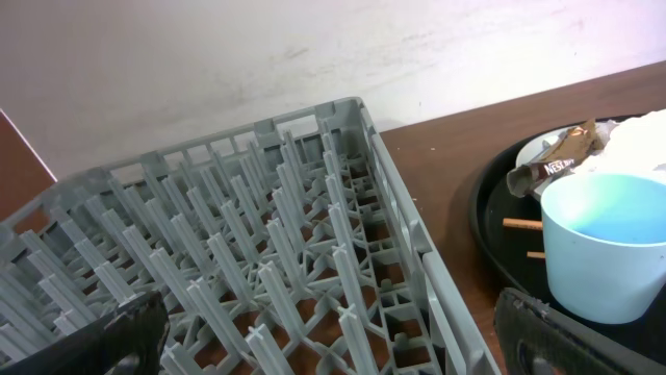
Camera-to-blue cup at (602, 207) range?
23.8 centimeters.
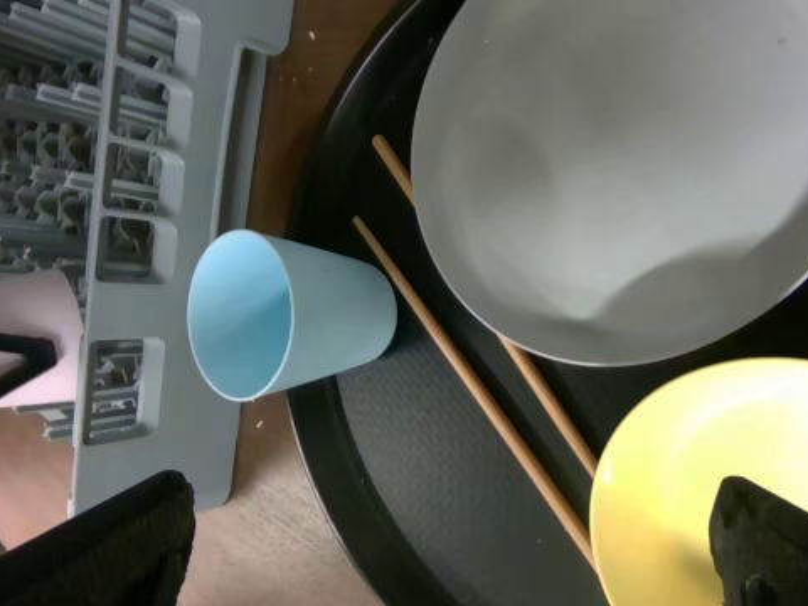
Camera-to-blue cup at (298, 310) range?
22.6 centimeters.
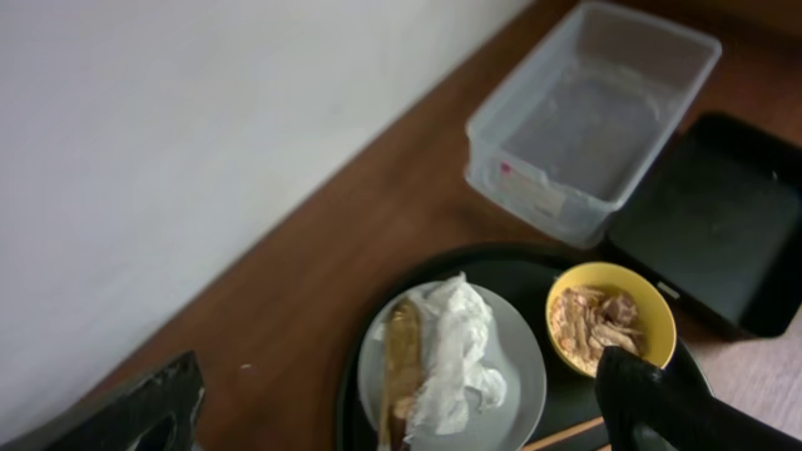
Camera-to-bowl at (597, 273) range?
43.3 centimeters.
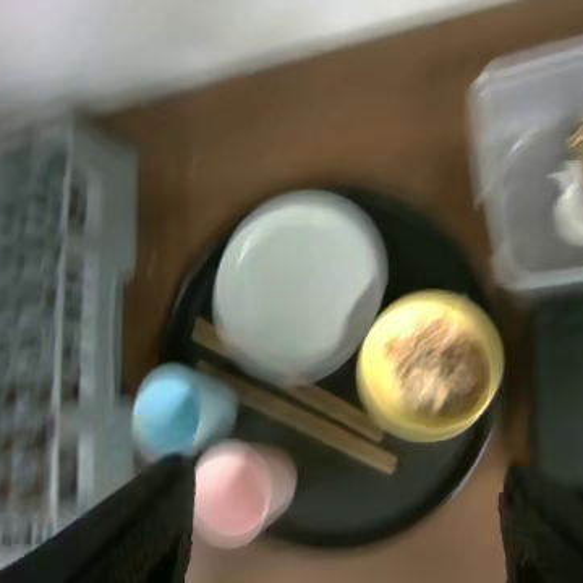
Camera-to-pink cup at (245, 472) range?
46.0 centimeters.
